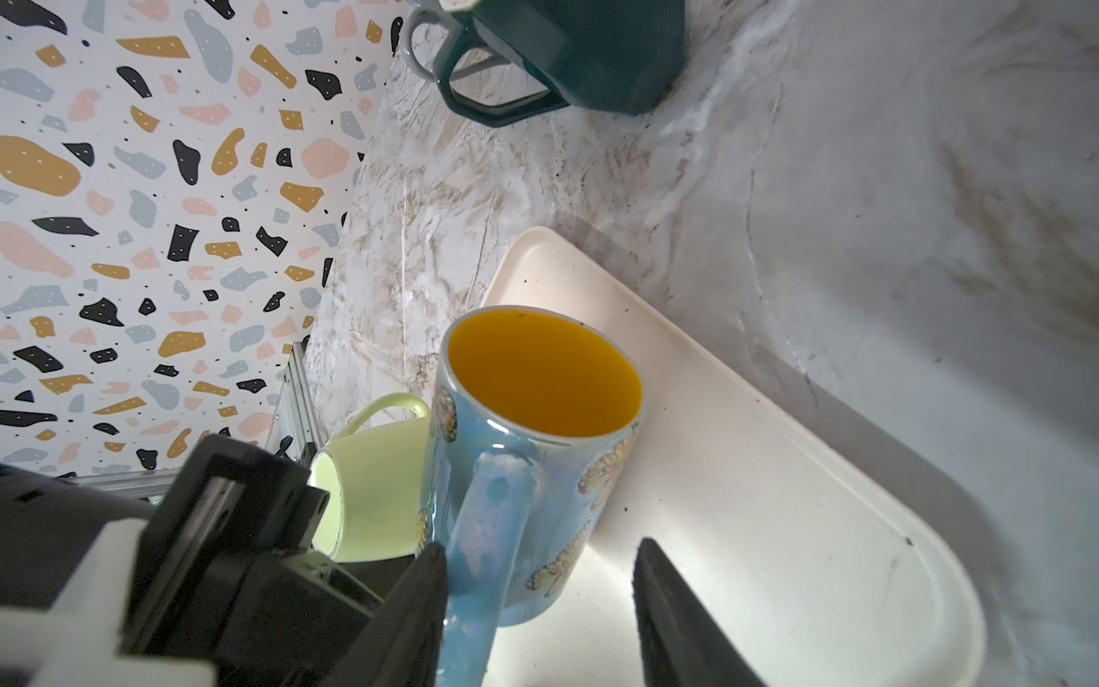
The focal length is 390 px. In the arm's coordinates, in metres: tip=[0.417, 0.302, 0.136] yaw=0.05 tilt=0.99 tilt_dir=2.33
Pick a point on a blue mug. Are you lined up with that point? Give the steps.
Blue mug: pixel (594, 494)
Where the gripper would land if lowered vertically: (712, 501)
Error right in the image ≈ -0.013 m
Error up in the image ≈ 0.010 m
Image right, in the arm's axes = (cos(yaw), sin(yaw)) = (cos(0.05), sin(0.05)) = (0.999, 0.050)
Image up, in the arm's axes = (-sin(yaw), cos(yaw)) = (-0.050, 0.999)
Move = error right · image right + error up · image up = -0.013 · (0.999, 0.050) + 0.010 · (-0.050, 0.999) = (-0.013, 0.009) m
Target = tip + move = (0.417, 0.302) + (-0.013, 0.009) = (0.404, 0.311) m
Length of the move = √((-0.013)² + 0.009²) = 0.016 m
Lined up (within 0.02 m)? 0.016 < 0.02, so yes
